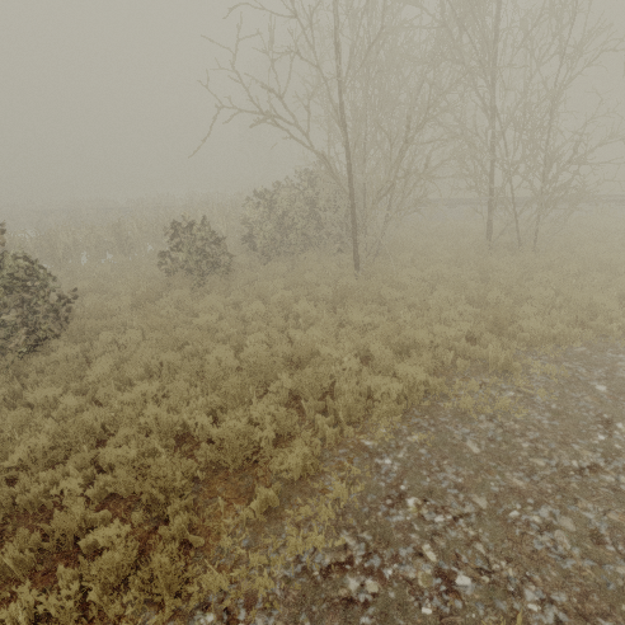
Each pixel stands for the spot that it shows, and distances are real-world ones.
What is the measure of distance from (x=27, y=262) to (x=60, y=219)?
24.0 metres

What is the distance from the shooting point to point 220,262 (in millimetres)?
13938

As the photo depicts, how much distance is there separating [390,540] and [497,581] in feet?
3.64

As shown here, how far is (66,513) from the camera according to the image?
16.3 ft

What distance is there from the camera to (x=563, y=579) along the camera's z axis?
3971 millimetres

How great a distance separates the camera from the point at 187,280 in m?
13.1

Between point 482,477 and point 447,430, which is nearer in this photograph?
point 482,477

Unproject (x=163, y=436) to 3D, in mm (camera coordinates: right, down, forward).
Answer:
(-2328, 1937, 6286)

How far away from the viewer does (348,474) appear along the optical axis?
18.1 feet

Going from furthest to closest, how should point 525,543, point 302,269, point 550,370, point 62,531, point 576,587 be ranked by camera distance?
point 302,269
point 550,370
point 62,531
point 525,543
point 576,587

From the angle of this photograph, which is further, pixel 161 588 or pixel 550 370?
pixel 550 370

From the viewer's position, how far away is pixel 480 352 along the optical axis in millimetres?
8074

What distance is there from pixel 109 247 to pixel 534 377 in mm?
18620

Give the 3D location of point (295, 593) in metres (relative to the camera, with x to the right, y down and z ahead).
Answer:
(-0.17, 2.86, 4.05)

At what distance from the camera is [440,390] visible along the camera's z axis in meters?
7.10

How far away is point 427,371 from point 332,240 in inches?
399

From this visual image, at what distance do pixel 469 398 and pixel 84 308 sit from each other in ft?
32.4

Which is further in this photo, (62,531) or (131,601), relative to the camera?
(62,531)

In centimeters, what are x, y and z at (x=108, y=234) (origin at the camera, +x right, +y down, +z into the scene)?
(-951, -363, 1908)

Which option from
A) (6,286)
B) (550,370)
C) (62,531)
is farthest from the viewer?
(6,286)

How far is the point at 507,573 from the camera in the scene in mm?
4073

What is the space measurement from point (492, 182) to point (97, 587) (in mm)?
14023
